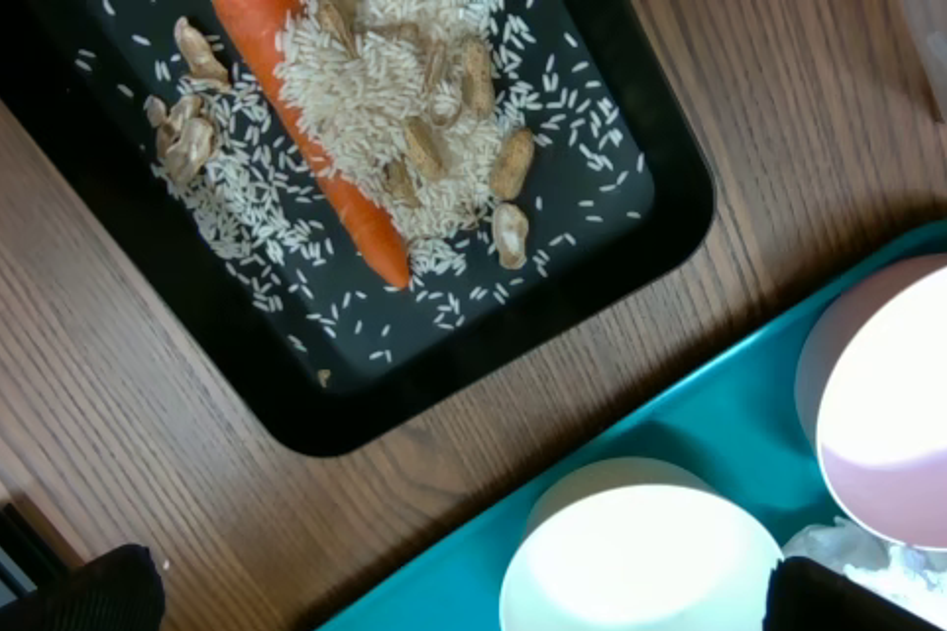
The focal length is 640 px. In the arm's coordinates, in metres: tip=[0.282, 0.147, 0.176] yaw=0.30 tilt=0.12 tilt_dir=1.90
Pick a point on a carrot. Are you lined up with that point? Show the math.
Carrot: pixel (378, 238)
Where the gripper would land: (465, 292)
Offset right in the picture: about -0.033 m
Offset up in the picture: about 0.024 m
Picture right, in the arm's axes = (cos(yaw), sin(yaw)) = (cos(0.30), sin(0.30)) = (0.955, 0.296)
Picture up, in the arm's axes = (-sin(yaw), cos(yaw)) = (-0.296, 0.955)
Move = offset right * picture right + offset up * picture up = -0.033 * (0.955, 0.296) + 0.024 * (-0.296, 0.955) = (-0.039, 0.013) m
Target = tip + move = (0.282, 0.147) + (-0.039, 0.013) = (0.243, 0.160) m
Distance to move = sqrt((-0.039)^2 + 0.013^2) = 0.041 m
Lined up (within 0.02 m)? 0.041 >= 0.02, so no
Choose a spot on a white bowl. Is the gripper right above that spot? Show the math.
White bowl: pixel (635, 582)
Where the gripper would land: (465, 292)
Offset right in the picture: about 0.084 m
Offset up in the picture: about -0.142 m
Picture right, in the arm's axes = (cos(yaw), sin(yaw)) = (cos(0.30), sin(0.30)) = (0.955, 0.296)
Picture up, in the arm's axes = (-sin(yaw), cos(yaw)) = (-0.296, 0.955)
Move = offset right * picture right + offset up * picture up = 0.084 * (0.955, 0.296) + (-0.142) * (-0.296, 0.955) = (0.122, -0.111) m
Target = tip + move = (0.282, 0.147) + (0.122, -0.111) = (0.404, 0.036) m
Distance to move = sqrt(0.122^2 + (-0.111)^2) = 0.165 m
Lined up (within 0.02 m)? 0.165 >= 0.02, so no
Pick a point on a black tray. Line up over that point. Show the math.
Black tray: pixel (20, 38)
Where the gripper would land: (465, 292)
Offset right in the picture: about -0.164 m
Offset up in the picture: about 0.095 m
Picture right, in the arm's axes = (cos(yaw), sin(yaw)) = (cos(0.30), sin(0.30)) = (0.955, 0.296)
Picture up, in the arm's axes = (-sin(yaw), cos(yaw)) = (-0.296, 0.955)
Move = offset right * picture right + offset up * picture up = -0.164 * (0.955, 0.296) + 0.095 * (-0.296, 0.955) = (-0.185, 0.042) m
Target = tip + move = (0.282, 0.147) + (-0.185, 0.042) = (0.097, 0.189) m
Distance to move = sqrt((-0.185)^2 + 0.042^2) = 0.190 m
Lined up to begin with (within 0.02 m)? 0.190 >= 0.02, so no
